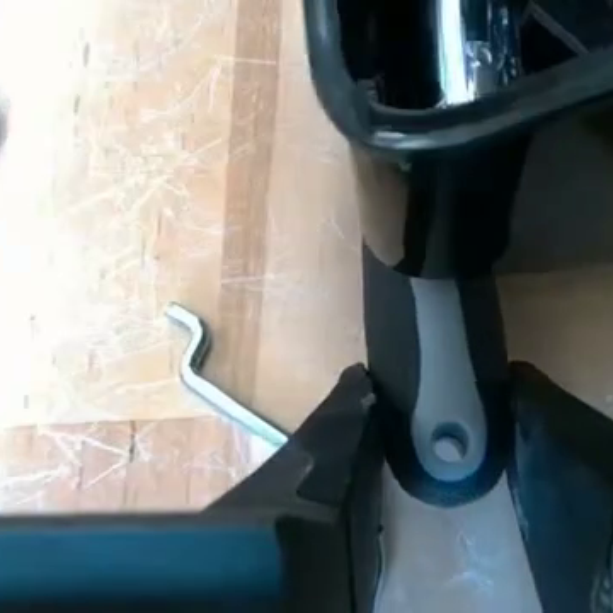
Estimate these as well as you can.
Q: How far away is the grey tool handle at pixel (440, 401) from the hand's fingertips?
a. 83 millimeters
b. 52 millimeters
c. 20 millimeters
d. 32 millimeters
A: c
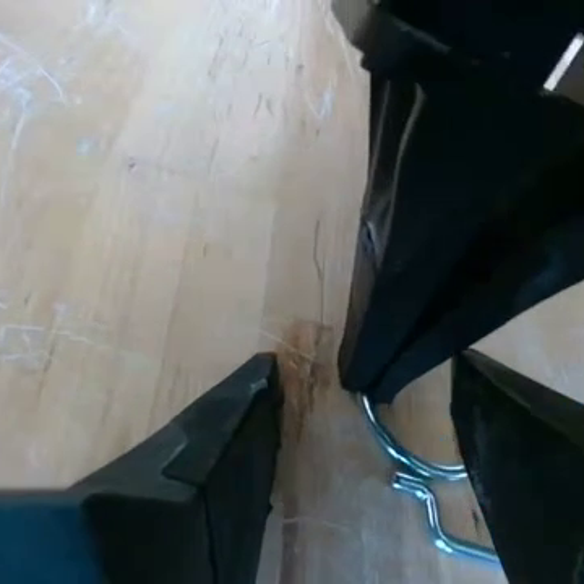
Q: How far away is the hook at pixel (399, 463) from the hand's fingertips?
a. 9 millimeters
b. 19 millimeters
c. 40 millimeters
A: b
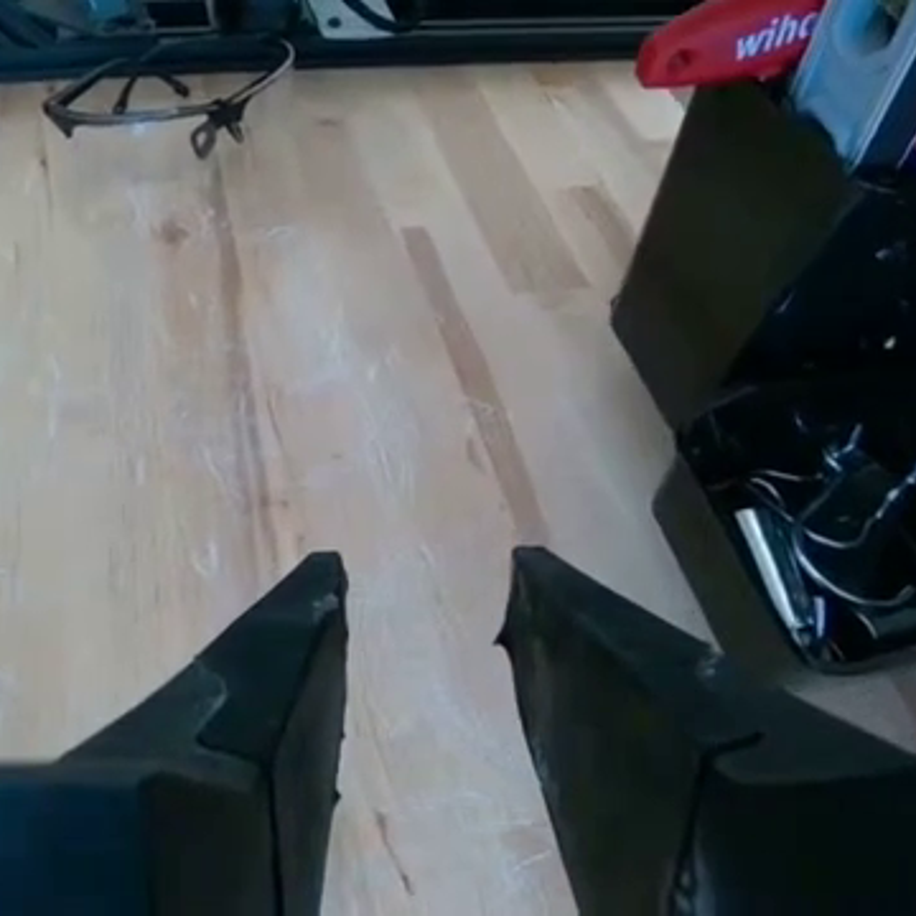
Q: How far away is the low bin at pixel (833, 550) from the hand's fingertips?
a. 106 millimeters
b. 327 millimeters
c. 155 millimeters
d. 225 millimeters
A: d
